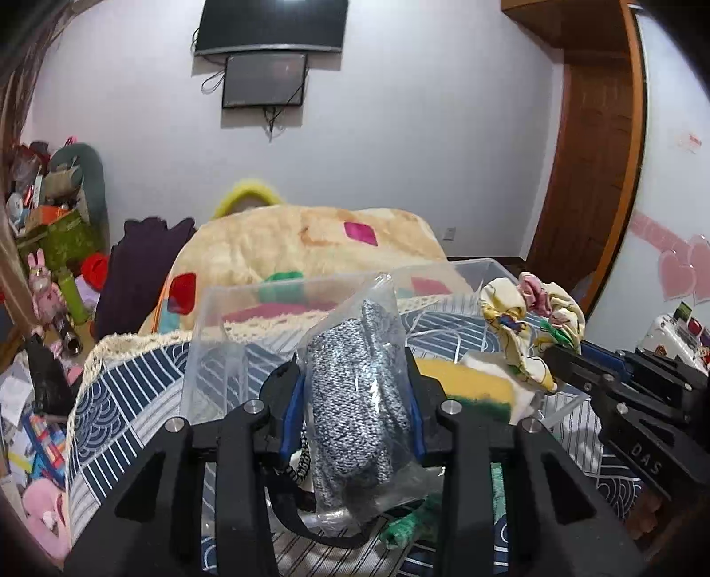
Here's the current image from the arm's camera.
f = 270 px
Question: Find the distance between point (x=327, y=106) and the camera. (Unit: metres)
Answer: Maybe 1.15 m.

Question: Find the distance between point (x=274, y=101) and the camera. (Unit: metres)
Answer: Maybe 1.01 m.

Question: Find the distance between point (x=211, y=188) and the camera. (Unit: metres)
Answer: Maybe 1.21 m.

